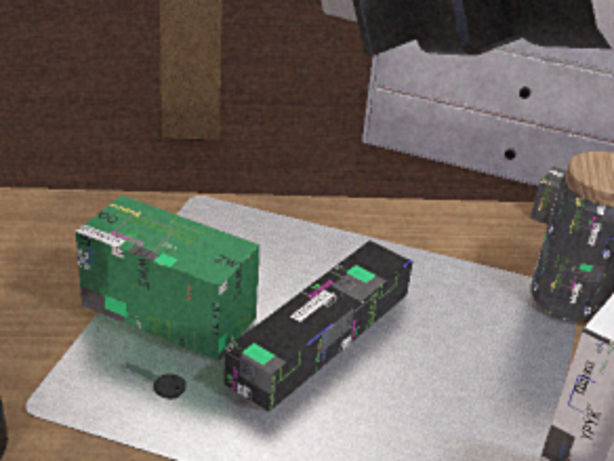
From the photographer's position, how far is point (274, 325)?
739mm

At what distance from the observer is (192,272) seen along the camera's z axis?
28.50 inches

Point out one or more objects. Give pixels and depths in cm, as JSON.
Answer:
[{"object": "jar", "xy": [589, 234], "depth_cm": 77.7}]

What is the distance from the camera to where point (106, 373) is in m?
0.736

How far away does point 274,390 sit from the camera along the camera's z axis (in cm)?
70.7

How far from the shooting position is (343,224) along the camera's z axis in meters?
0.931

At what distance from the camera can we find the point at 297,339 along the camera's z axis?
0.727 m
